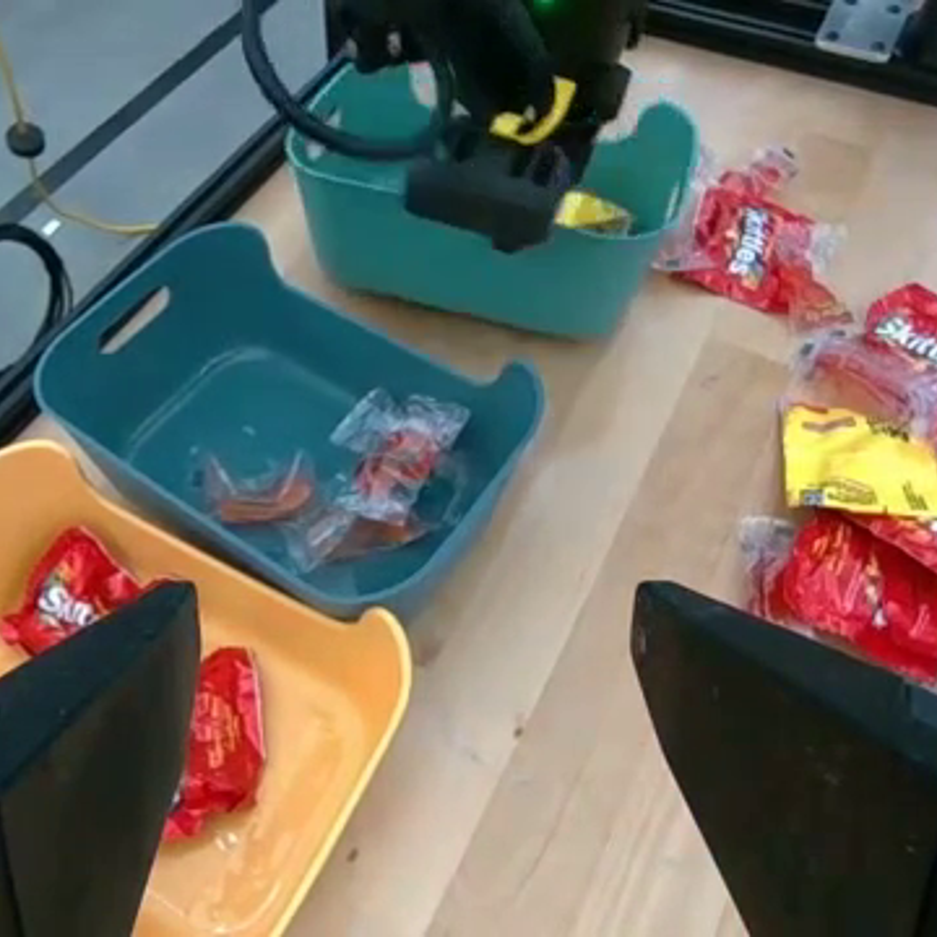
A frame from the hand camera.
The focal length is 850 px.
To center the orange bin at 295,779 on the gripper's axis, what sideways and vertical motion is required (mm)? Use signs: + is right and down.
-35, 181

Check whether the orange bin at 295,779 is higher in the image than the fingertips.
no

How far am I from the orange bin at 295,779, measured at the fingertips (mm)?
262

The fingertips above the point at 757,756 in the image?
yes

